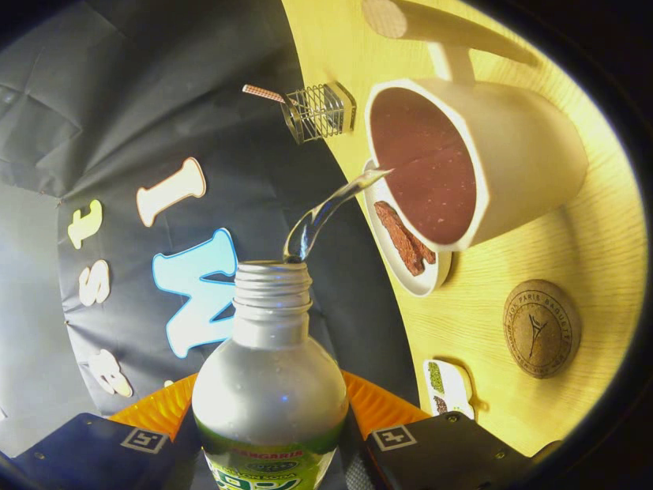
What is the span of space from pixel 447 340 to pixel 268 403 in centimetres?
28.6

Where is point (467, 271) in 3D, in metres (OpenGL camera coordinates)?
(0.140, -0.025, -0.228)

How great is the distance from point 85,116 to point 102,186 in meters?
0.399

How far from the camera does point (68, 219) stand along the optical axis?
785 millimetres

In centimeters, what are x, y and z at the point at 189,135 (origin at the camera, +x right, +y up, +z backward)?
(-46.0, 47.0, -76.2)

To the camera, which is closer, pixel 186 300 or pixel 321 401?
pixel 321 401

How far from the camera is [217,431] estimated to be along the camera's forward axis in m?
0.065

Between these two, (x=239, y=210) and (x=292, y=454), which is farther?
(x=239, y=210)

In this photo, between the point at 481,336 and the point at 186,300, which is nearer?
the point at 481,336

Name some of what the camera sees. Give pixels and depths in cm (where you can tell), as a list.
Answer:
- bottle (270, 392): 7.2 cm
- cup (469, 167)

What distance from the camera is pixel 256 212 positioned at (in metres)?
0.655

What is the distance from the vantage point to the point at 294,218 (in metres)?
0.641

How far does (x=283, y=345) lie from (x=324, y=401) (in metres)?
0.030

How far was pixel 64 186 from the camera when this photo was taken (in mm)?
756

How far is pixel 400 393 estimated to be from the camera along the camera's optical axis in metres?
0.524

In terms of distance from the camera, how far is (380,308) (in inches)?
22.68

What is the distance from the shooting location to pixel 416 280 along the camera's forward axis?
0.318 m

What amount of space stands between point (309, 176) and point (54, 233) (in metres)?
1.371
